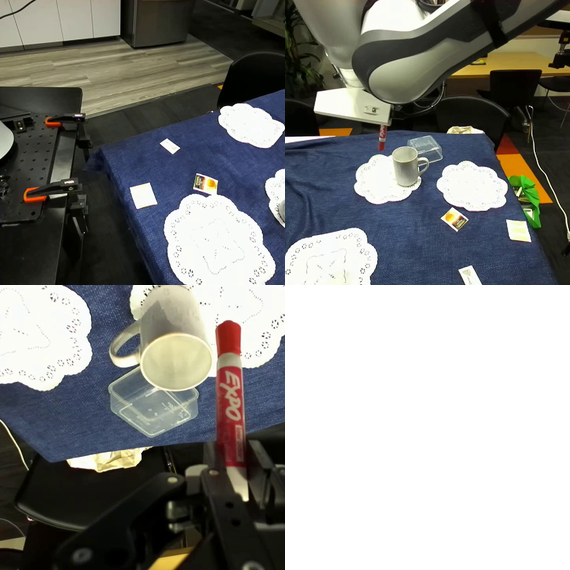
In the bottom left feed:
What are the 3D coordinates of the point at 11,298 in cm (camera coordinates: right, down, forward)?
(-17.1, -17.0, 40.8)

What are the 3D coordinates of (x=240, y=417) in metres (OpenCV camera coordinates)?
(0.059, -0.006, 0.171)

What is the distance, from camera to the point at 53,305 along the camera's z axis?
414 mm

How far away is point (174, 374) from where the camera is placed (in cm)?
36.8

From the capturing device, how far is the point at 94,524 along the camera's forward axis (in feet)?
0.320

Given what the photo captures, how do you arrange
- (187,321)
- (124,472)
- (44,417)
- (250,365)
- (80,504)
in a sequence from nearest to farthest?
(187,321) → (250,365) → (44,417) → (80,504) → (124,472)

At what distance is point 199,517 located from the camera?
12.2cm

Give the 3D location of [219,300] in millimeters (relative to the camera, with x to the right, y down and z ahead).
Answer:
(107, -177, 394)

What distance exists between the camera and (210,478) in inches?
4.76

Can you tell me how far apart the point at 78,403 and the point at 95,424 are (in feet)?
0.229

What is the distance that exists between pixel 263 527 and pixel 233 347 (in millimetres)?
139

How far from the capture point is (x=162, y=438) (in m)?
0.660

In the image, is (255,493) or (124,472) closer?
(255,493)

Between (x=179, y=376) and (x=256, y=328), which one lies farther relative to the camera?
(x=256, y=328)

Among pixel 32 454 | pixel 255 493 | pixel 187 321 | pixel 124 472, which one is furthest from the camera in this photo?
pixel 32 454

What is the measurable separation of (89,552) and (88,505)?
873mm

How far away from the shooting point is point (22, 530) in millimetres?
2921

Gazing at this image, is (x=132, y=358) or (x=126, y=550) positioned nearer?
(x=126, y=550)

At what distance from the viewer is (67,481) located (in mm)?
930

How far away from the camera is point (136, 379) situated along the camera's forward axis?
1.604ft

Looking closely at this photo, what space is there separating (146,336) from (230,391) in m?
0.181

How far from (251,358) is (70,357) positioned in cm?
29.4

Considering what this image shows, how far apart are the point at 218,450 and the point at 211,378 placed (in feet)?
1.275
